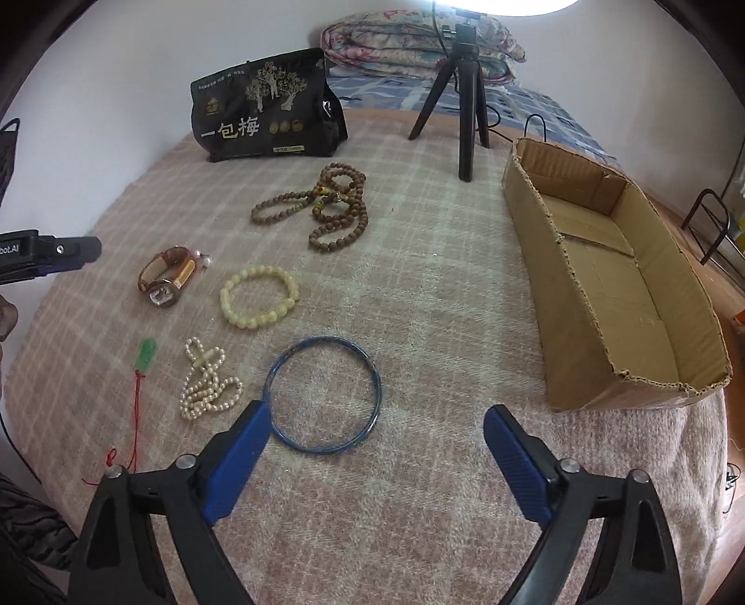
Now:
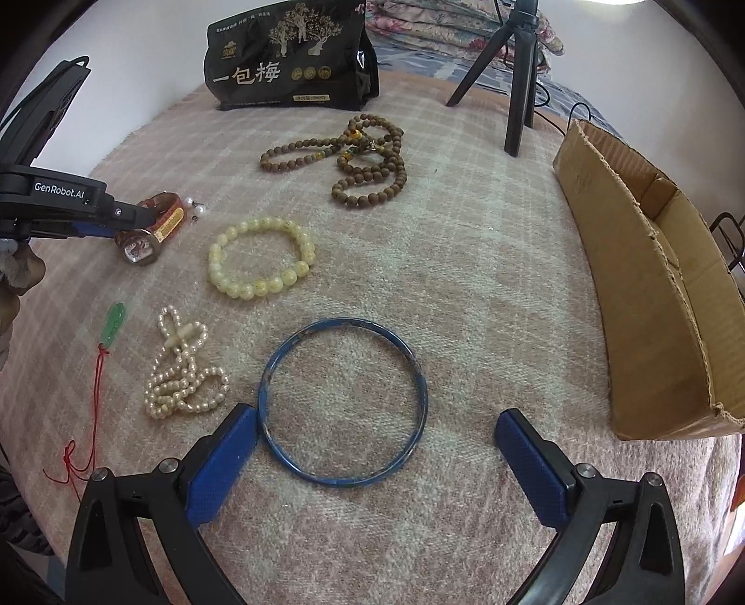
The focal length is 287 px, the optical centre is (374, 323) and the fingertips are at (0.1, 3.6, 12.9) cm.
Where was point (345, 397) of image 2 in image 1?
[325, 390]
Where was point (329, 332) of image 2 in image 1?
[312, 347]
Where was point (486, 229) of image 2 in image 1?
[431, 255]
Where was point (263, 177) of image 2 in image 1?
[255, 229]
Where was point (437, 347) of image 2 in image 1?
[389, 351]
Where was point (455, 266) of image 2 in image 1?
[403, 289]
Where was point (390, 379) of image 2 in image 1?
[356, 376]
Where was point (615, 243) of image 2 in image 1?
[538, 251]
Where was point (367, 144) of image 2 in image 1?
[334, 195]
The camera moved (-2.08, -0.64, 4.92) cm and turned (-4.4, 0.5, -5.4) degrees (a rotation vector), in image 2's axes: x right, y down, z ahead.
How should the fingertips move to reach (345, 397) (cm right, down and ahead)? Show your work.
Match in image 1: (325, 390)
Lens distortion: small
Corrected for the turn = (325, 390) rotated by (4.4, -0.5, 5.4) degrees = (318, 362)
Parallax in y = 362 - 397 = -35 px
Pixels from centre = 362 - 323 = 39 px
Depth = (focal length * move down - pixels from centre * move ahead) / parallax = (287 * (-0.64) - 39 * 4.92) / (-35) = (-183.68 - 191.88) / (-35) = -375.56 / (-35) = 10.7 cm
Right of the camera = (x - centre x) * depth / focal length = (345 - 374) * 10.7 / 287 = -1.1 cm
Down from the camera = (y - centre y) * depth / focal length = (397 - 323) * 10.7 / 287 = 2.8 cm
Offset = (right, down, depth) - fingertips = (-1.1, 2.8, 10.7) - (0.1, 3.6, 12.9) = (-1.2, -0.8, -2.2) cm
Would closing now pinch that exact spot? maybe
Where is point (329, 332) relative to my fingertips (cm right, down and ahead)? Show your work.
Match in image 1: (312, 347)
Lens distortion: too large to triangulate
Depth by eye: about 12.4 cm
Right of the camera = (x - centre x) * depth / focal length = (329 - 374) * 12.4 / 287 = -1.9 cm
Down from the camera = (y - centre y) * depth / focal length = (332 - 323) * 12.4 / 287 = 0.4 cm
Offset = (right, down, depth) - fingertips = (-1.9, 0.4, 12.4) - (0.1, 3.6, 12.9) = (-2.0, -3.2, -0.5) cm
Would closing now pinch that exact spot? no
